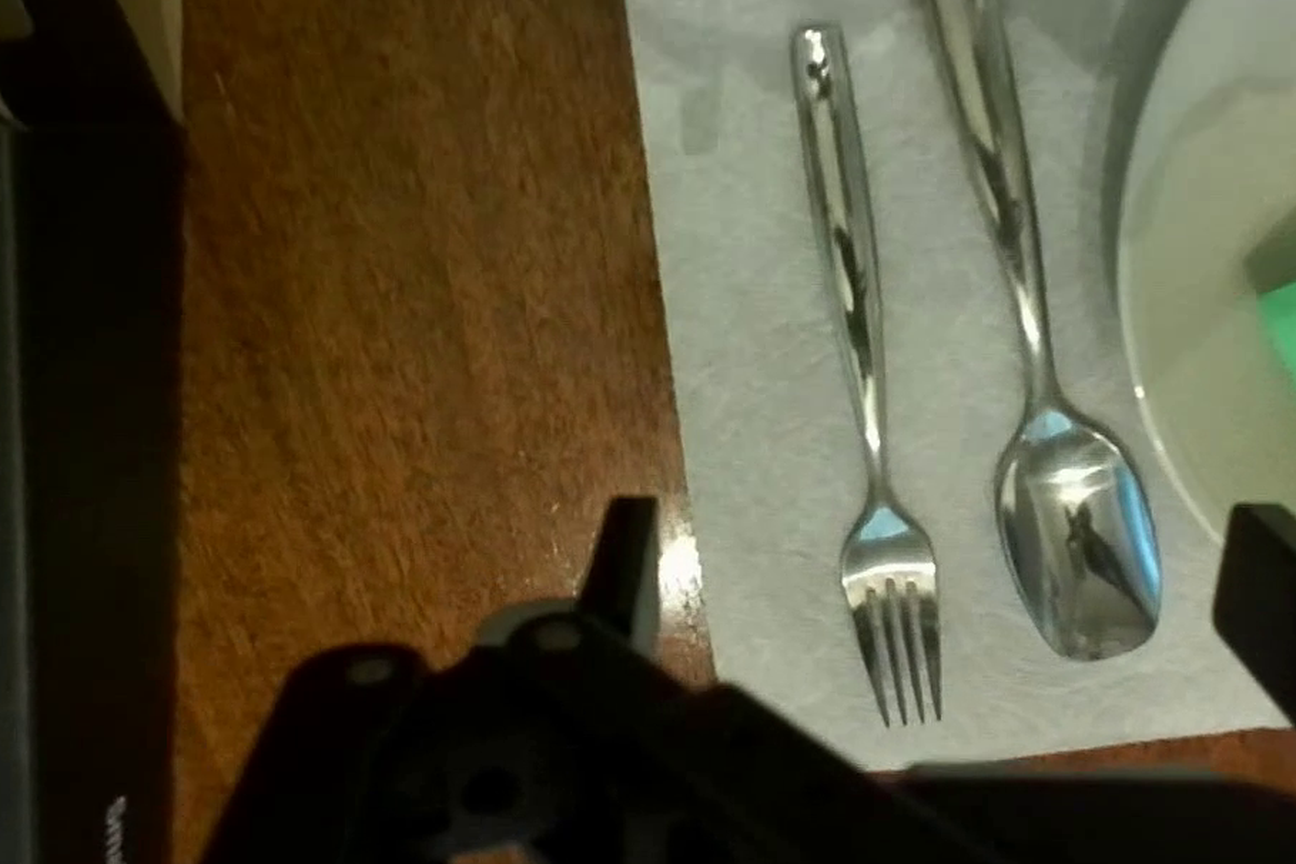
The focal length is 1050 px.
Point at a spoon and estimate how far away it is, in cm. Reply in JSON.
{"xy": [1075, 533], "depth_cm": 27.0}
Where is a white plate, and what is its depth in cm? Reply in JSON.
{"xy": [1195, 318], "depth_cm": 25.0}
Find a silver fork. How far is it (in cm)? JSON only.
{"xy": [843, 220], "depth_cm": 26.0}
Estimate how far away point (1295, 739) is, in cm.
30.5
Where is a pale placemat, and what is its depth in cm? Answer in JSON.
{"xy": [744, 404], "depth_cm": 27.6}
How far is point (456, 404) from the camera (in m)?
0.28
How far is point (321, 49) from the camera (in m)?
0.25
